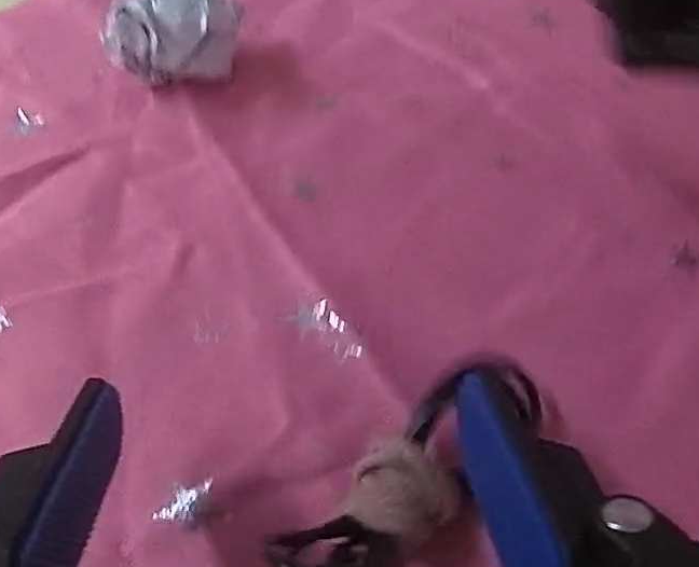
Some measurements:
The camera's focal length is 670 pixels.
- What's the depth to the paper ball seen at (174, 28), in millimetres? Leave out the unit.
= 173
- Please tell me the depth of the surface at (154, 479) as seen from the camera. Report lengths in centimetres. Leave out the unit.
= 13.4
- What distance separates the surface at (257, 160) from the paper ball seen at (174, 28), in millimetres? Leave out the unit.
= 45
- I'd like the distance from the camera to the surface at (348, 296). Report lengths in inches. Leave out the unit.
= 6.2
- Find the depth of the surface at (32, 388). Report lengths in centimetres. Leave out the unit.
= 14.3
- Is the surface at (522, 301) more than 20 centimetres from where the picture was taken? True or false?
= False
